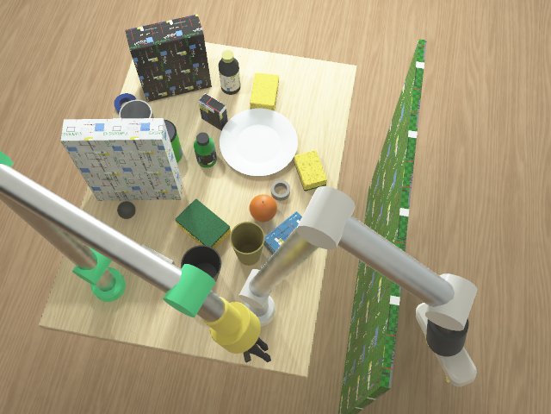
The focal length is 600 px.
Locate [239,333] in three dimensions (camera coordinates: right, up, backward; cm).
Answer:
(-5.8, -20.3, -96.2)

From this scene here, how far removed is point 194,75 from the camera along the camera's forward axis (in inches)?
60.28

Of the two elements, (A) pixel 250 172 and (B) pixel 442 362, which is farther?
(A) pixel 250 172

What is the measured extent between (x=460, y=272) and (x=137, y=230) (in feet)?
4.08

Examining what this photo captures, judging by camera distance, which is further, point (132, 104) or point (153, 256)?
point (132, 104)

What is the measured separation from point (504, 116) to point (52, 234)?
1942 millimetres

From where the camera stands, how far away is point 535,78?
8.203 feet

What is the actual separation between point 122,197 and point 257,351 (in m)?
0.60

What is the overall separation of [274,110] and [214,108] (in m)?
0.17

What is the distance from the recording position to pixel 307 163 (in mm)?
1468

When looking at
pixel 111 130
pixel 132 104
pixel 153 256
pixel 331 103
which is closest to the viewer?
pixel 153 256

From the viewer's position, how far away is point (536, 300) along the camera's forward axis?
210.8 cm

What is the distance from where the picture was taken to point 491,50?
2.56 meters

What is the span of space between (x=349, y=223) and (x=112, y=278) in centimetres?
73.6

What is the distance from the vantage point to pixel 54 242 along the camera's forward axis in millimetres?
1097

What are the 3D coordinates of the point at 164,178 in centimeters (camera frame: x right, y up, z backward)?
(-25.3, 6.4, -135.7)

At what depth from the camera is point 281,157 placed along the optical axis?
1.50 m

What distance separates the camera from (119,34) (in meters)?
2.59

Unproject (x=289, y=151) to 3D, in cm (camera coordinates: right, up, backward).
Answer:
(3.6, 14.0, -150.1)

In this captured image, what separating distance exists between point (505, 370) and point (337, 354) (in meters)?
0.56

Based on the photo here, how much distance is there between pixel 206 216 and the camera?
1403mm

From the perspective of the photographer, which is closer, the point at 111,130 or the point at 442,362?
the point at 442,362

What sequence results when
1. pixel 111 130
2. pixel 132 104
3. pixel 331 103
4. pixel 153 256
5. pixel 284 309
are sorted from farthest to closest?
pixel 331 103
pixel 132 104
pixel 284 309
pixel 111 130
pixel 153 256
